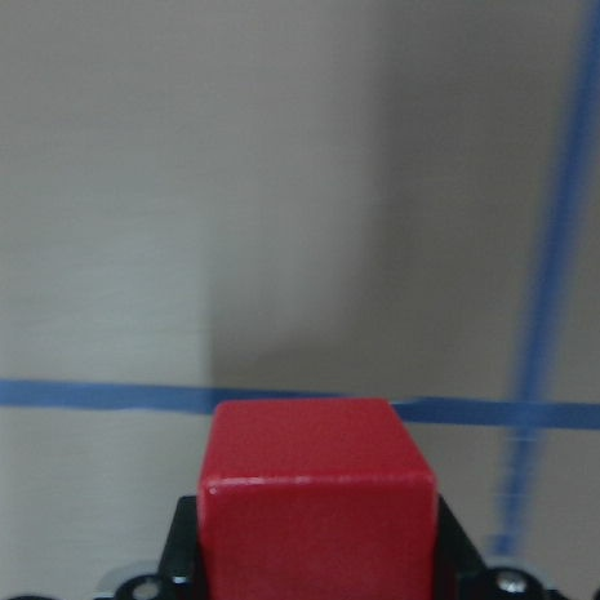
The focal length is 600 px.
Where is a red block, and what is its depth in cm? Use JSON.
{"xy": [316, 493], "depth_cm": 12.1}
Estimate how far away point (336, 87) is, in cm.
19.0
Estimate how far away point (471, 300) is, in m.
0.201
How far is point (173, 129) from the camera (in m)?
0.192
